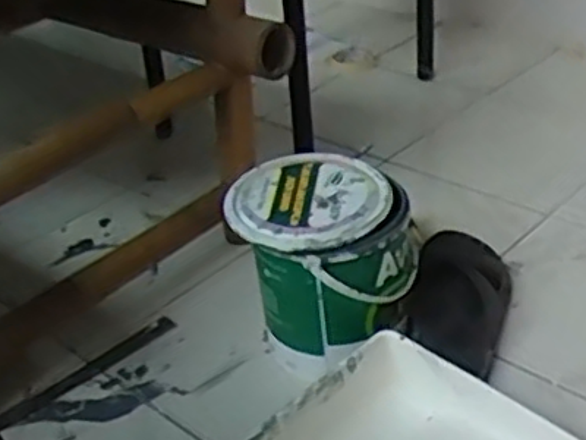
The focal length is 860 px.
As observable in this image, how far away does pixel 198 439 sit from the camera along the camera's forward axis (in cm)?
95.8

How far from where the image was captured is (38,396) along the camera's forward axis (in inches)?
40.80

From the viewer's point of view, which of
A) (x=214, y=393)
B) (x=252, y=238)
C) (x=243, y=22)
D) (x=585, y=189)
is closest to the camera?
(x=252, y=238)

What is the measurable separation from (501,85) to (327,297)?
86.3 cm

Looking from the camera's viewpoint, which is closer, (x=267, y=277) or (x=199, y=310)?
(x=267, y=277)

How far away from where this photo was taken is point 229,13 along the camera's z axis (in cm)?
112.3

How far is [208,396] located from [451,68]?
977 mm

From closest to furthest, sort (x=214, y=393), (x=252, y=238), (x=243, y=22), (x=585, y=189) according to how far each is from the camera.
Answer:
(x=252, y=238)
(x=214, y=393)
(x=243, y=22)
(x=585, y=189)

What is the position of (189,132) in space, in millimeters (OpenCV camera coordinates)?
(-177, -149, 1487)

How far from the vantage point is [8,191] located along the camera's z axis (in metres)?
0.965

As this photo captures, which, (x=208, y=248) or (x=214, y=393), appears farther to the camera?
(x=208, y=248)

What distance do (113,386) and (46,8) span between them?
0.626 metres

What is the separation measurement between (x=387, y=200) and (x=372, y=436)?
0.258 meters

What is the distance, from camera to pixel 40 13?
1381 millimetres

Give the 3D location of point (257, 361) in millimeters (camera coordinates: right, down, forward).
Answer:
(-44, 174, 1057)

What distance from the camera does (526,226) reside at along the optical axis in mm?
1236

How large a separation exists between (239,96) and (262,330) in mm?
335

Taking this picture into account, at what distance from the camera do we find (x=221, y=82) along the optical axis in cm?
113.3

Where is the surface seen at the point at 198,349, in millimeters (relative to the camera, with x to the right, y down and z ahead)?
(-118, 163, 1078)

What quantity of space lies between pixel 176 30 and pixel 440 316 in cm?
48.5

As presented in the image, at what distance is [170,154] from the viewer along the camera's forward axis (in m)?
1.482

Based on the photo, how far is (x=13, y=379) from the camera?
3.396ft

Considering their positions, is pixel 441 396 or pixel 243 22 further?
pixel 243 22
